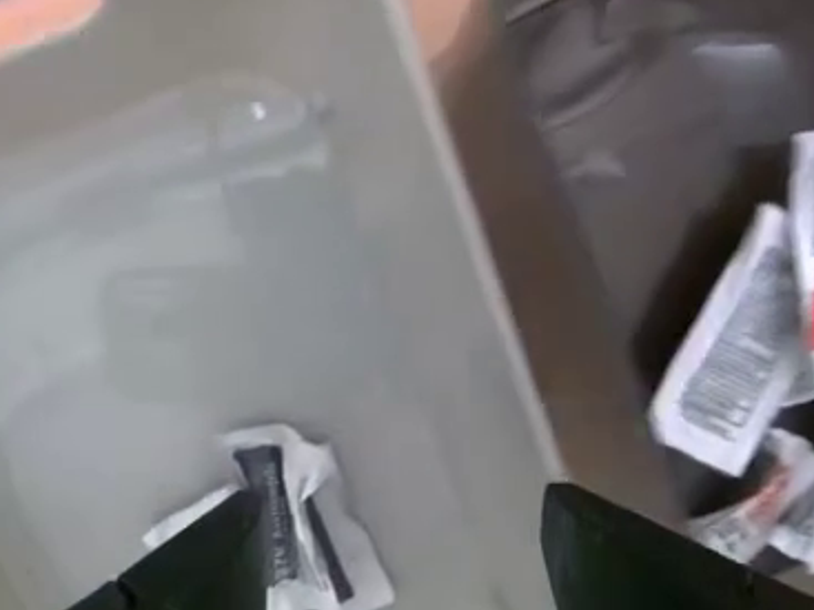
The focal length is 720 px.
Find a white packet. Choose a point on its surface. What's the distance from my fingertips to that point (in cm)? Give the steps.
Where the fingertips would meet: pixel (400, 509), depth ≈ 11.0 cm
White packet: pixel (730, 375), depth ≈ 17.9 cm
Ahead = object depth - fingertip depth = 17.9 - 11.0 = 6.9 cm
Right of the fingertips ≈ 8.9 cm
Down from the fingertips ≈ -2.1 cm
Straight-line distance = √(ahead² + right² + down²) = √(6.9² + 8.9² + (-2.1)²) = 11.5 cm
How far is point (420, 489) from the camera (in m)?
0.20
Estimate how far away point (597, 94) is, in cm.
17.9
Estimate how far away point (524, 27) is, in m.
0.17
